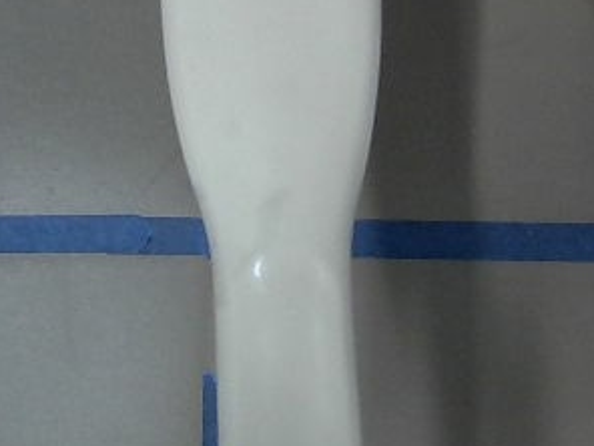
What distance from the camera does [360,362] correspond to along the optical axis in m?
0.247

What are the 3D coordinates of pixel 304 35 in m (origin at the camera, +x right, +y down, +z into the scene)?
(0.001, -0.032, 0.162)

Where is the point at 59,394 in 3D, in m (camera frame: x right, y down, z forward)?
(-0.064, 0.046, 0.246)

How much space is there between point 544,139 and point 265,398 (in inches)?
4.89

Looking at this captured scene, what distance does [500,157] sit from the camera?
0.795 feet

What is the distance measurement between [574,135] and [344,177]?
0.102 metres

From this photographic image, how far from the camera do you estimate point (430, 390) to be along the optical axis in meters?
0.248

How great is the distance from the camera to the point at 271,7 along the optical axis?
162 millimetres

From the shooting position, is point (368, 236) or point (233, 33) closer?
point (233, 33)

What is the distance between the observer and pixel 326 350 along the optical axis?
153mm

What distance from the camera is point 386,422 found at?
0.816 ft

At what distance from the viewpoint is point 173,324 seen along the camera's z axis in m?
0.245

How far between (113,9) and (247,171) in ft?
0.318

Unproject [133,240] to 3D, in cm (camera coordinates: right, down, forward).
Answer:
(-4.3, 0.4, 24.2)

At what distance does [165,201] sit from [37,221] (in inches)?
1.36

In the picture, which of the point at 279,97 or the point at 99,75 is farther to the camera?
the point at 99,75

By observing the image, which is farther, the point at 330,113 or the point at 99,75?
the point at 99,75

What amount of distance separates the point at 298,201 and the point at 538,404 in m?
0.121

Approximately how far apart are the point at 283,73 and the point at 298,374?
0.168 ft

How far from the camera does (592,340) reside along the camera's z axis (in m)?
0.248

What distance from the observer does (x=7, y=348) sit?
244mm
